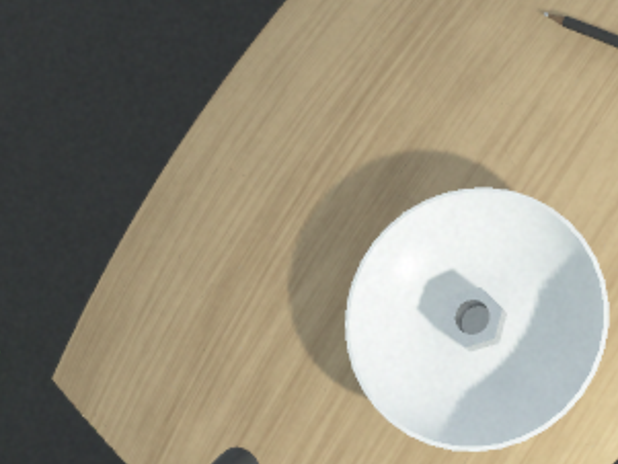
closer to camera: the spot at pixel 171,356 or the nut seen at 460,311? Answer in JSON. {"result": "nut seen at 460,311"}
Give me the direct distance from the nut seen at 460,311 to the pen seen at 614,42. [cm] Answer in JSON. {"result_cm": 25.8}
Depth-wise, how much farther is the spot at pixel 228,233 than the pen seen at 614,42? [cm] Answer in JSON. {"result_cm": 11.4}
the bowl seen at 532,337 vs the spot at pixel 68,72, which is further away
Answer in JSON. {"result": "spot at pixel 68,72"}
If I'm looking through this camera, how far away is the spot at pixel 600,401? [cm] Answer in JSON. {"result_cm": 36.4}
